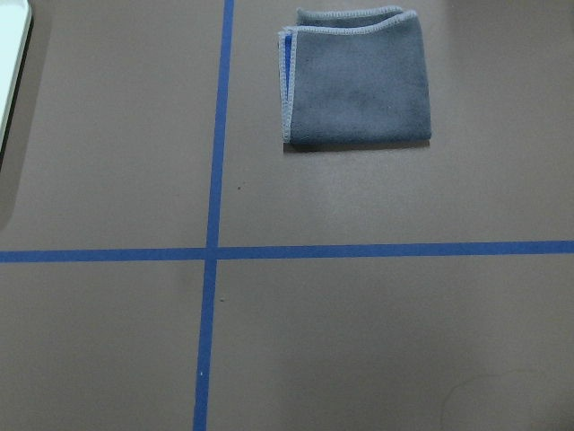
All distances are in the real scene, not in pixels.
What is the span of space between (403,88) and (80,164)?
0.970 feet

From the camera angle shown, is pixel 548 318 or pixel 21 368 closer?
pixel 548 318

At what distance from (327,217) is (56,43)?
334mm

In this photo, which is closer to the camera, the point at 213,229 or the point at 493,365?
the point at 493,365

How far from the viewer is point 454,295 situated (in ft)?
1.03

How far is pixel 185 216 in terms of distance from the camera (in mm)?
353

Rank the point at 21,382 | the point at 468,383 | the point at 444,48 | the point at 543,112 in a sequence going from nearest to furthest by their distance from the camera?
the point at 468,383 < the point at 21,382 < the point at 543,112 < the point at 444,48

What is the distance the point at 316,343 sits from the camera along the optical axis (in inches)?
12.33

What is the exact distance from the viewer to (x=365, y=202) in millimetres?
343

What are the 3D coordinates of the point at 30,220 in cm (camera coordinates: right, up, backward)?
(-22.8, -0.5, -36.5)

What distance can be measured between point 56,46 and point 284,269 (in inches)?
13.03

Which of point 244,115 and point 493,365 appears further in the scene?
point 244,115

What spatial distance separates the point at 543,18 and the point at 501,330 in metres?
0.29

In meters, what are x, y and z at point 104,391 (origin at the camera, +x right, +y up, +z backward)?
(-0.141, -0.135, -0.317)

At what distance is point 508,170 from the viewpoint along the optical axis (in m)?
0.34

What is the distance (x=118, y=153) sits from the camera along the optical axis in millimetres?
377

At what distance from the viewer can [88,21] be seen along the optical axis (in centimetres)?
42.8

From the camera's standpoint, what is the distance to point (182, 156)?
1.215 feet

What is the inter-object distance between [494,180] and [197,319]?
10.39 inches

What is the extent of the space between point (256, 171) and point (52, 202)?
185 millimetres

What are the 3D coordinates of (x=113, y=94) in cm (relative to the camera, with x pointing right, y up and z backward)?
(-16.7, 11.4, -39.7)

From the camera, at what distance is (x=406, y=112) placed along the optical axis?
350 mm

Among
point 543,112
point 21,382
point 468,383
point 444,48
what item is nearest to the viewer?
point 468,383
